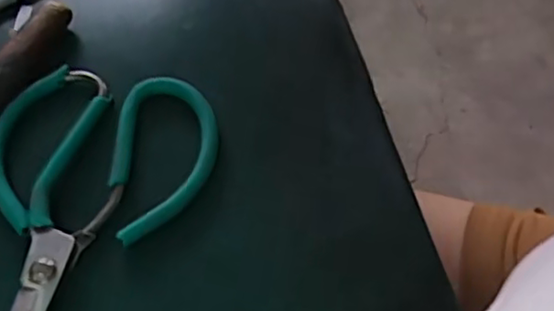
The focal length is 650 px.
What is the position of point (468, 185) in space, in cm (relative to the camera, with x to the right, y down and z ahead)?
(40.6, 6.3, 133.9)

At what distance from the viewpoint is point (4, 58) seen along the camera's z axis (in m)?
0.36

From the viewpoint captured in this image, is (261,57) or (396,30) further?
(396,30)

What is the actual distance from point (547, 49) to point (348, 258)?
1.46 m

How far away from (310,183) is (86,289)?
11.4 centimetres

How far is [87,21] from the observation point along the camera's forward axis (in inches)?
15.73

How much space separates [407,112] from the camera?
1.40m

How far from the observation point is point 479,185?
4.400 ft

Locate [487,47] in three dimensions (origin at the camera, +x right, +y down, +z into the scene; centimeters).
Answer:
(53.8, -27.6, 160.0)

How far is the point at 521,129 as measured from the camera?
140.1 cm

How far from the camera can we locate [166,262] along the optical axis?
30.4 centimetres

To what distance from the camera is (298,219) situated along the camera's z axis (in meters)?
0.31

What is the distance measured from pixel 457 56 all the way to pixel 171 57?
1332 millimetres

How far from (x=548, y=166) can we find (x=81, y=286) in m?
1.24

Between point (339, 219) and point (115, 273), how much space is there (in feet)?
0.35

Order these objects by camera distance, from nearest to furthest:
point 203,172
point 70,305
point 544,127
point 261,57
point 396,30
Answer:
point 70,305 → point 203,172 → point 261,57 → point 544,127 → point 396,30

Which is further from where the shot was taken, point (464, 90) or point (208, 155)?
point (464, 90)

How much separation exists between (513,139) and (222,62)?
1148 mm

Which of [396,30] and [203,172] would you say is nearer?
[203,172]

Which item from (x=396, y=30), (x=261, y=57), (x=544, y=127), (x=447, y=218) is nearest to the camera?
(x=261, y=57)

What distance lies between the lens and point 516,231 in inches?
20.49

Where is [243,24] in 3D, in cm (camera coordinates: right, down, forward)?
(-2.0, -8.0, 39.1)

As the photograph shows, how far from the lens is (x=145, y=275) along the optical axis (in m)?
0.30
